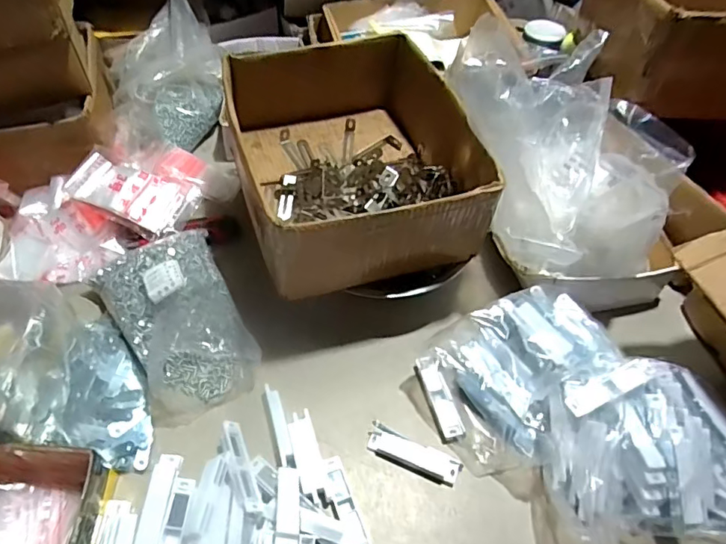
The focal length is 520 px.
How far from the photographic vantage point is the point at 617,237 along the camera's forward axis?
1.977ft

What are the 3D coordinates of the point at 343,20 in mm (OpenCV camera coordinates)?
(-35, -436, 904)

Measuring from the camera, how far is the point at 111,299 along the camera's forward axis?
0.588 metres

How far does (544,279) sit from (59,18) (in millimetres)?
642

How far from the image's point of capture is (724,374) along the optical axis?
2.134 ft

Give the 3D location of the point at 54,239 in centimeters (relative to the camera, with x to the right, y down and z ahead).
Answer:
(-40.7, -4.3, 65.2)

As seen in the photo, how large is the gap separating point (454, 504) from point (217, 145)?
62.5 centimetres

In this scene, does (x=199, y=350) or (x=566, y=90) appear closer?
(x=199, y=350)

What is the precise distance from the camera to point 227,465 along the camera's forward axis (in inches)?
18.93

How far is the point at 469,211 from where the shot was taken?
0.553 metres

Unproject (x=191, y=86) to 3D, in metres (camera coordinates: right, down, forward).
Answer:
(-0.268, -0.290, 0.790)

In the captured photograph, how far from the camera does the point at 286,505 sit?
18.20 inches

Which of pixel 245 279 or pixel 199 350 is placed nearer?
pixel 199 350

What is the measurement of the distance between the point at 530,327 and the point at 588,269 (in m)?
0.121

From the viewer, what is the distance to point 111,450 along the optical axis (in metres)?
0.506

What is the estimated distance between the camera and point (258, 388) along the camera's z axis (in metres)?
0.580

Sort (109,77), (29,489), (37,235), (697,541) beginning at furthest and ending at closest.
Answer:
(109,77), (37,235), (697,541), (29,489)

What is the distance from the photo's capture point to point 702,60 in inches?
27.20

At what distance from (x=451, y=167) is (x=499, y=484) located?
361 mm

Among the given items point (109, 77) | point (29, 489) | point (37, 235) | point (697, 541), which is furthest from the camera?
point (109, 77)

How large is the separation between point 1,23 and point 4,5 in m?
0.023

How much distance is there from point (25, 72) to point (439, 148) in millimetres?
534

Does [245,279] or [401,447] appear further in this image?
[245,279]
